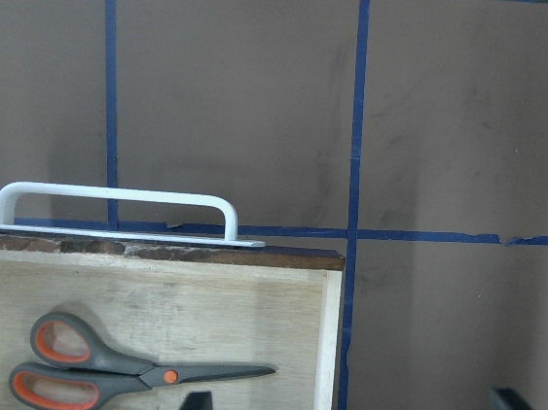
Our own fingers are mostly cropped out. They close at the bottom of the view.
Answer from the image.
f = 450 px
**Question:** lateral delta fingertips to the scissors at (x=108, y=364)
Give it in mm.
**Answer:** 170 mm left

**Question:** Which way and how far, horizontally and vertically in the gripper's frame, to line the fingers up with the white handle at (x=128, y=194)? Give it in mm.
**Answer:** 140 mm left and 71 mm up

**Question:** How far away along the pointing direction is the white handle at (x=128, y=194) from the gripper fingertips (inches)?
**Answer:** 6.3 in

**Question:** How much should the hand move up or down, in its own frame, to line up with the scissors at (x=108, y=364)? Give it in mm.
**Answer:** 59 mm down

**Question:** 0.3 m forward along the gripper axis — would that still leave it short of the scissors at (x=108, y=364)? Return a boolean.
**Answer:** false

